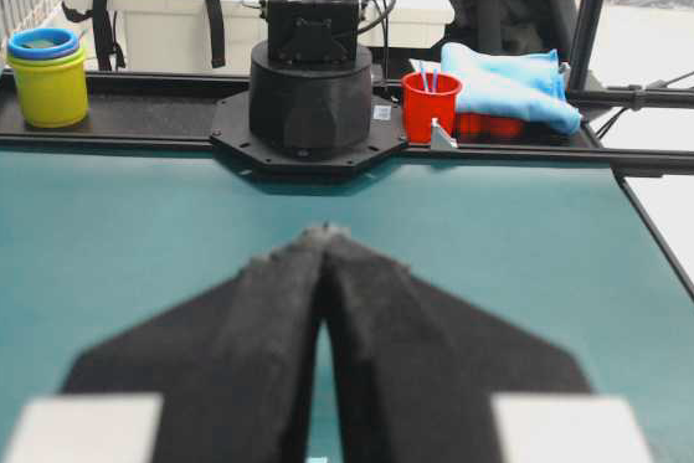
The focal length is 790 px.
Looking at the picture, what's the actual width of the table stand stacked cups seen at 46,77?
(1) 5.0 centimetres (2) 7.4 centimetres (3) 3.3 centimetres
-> 2
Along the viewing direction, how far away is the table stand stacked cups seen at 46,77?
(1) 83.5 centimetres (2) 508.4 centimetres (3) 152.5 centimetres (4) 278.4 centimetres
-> 1
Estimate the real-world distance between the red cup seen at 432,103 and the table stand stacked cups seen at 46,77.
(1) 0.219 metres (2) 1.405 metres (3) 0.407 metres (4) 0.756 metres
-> 3
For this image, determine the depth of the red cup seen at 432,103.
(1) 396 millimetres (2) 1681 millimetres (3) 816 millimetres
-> 3
